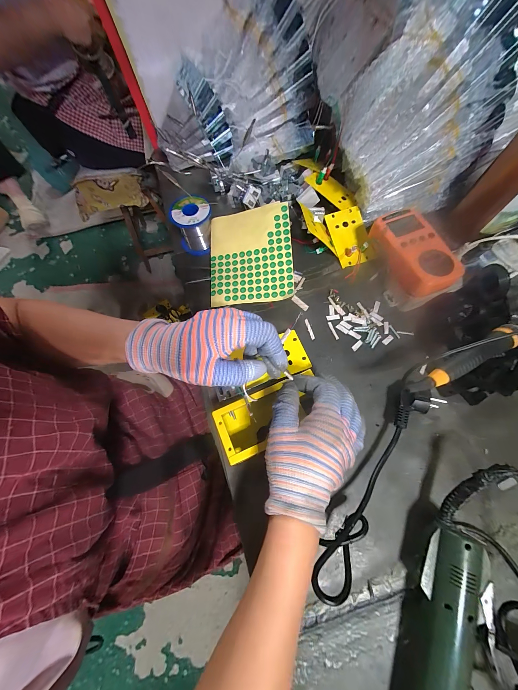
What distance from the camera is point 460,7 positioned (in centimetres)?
23.2

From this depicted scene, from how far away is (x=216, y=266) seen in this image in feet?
1.259

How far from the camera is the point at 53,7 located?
61.8 cm

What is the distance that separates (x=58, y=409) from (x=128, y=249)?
1556mm

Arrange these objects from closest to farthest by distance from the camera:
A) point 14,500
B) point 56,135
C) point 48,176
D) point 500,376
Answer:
point 14,500
point 500,376
point 56,135
point 48,176

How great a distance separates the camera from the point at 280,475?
19.3 cm

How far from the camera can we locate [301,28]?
1.262ft

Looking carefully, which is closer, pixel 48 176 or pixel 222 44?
pixel 222 44

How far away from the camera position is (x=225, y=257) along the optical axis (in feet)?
1.262

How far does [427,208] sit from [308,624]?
594 mm

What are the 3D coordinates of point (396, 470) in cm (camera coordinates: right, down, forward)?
(16.4, 15.0, 28.4)

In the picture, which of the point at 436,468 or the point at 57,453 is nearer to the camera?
the point at 57,453

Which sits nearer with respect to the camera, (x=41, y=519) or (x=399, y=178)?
(x=41, y=519)

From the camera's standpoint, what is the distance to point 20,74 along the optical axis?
2.251ft

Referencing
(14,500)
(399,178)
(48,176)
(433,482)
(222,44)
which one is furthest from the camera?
(48,176)

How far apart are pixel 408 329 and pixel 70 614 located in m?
0.450

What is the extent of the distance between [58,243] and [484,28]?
2.057 m

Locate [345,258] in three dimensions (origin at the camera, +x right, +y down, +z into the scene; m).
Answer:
(0.143, -0.143, 0.392)

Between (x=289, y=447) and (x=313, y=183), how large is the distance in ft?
1.408

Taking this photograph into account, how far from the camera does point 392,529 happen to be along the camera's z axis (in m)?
0.266

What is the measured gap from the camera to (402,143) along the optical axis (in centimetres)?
31.4

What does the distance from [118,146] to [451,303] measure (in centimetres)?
110.7

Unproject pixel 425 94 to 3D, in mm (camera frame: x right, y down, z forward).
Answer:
(193, -292, 277)
